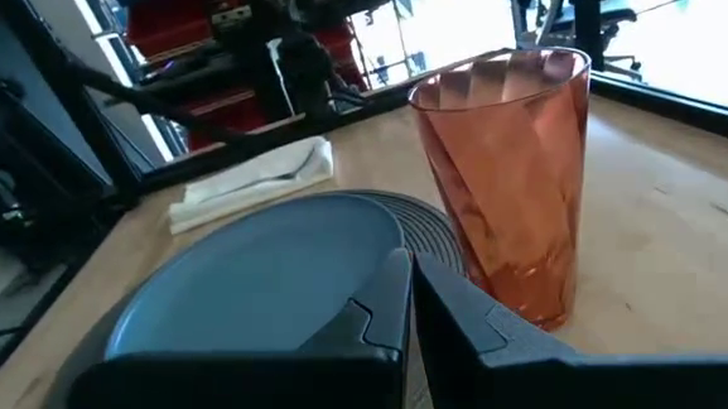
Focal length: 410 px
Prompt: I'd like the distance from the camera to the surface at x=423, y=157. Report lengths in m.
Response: 0.523

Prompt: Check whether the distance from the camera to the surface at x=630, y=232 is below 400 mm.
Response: Yes

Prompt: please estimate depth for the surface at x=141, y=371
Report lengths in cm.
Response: 3.5

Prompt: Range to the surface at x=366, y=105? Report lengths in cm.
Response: 72.8

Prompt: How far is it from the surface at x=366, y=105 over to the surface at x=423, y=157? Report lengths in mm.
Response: 247

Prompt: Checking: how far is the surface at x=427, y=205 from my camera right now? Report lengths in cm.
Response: 41.1

